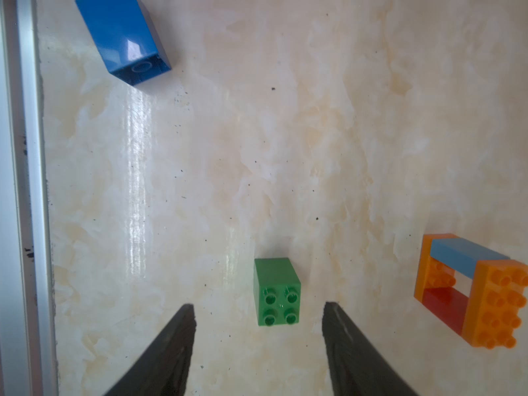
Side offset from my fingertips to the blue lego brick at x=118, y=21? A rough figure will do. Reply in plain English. 8 cm left to line up with the blue lego brick at x=118, y=21.
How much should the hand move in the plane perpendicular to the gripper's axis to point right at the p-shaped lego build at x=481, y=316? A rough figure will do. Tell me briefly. Slide 17 cm right and 7 cm down.
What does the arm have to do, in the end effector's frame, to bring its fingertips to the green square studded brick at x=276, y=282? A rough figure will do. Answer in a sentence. Move the gripper 1 cm right, 4 cm down and 6 cm forward.
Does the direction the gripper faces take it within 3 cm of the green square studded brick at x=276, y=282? No
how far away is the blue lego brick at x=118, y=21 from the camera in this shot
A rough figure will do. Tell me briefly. That's 13 cm.
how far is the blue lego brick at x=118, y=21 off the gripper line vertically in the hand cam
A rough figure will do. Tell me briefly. Jog 11 cm up.
